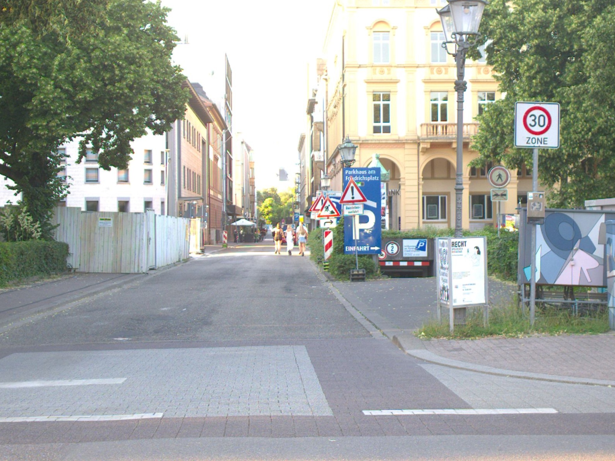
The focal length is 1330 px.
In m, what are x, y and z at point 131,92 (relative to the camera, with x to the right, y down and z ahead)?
(-5.05, -3.94, 38.22)

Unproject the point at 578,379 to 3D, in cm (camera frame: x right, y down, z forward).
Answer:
(261, 142, 1284)

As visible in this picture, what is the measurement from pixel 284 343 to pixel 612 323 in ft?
14.0

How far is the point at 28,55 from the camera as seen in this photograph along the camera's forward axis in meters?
37.6

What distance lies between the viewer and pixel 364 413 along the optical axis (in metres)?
10.3

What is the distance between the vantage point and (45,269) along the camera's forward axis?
37.5 m

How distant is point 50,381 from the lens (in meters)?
13.2

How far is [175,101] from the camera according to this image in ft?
139

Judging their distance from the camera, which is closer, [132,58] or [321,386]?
[321,386]

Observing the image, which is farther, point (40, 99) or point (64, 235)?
point (64, 235)

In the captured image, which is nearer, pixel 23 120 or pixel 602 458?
pixel 602 458

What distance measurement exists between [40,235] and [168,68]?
6.99 metres

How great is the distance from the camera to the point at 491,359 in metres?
14.8

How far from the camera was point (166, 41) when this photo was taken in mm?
43106

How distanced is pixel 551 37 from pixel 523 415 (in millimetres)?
41892

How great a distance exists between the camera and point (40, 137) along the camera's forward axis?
4087 cm

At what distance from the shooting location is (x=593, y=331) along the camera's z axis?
665 inches

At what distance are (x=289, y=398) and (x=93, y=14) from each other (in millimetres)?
10353

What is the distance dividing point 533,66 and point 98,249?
18293 millimetres

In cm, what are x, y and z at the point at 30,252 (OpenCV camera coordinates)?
(-737, 59, 3536)

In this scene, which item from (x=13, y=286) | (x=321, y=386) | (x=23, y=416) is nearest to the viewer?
(x=23, y=416)

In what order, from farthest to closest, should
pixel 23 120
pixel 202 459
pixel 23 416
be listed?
pixel 23 120, pixel 23 416, pixel 202 459

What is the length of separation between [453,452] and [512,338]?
8379mm
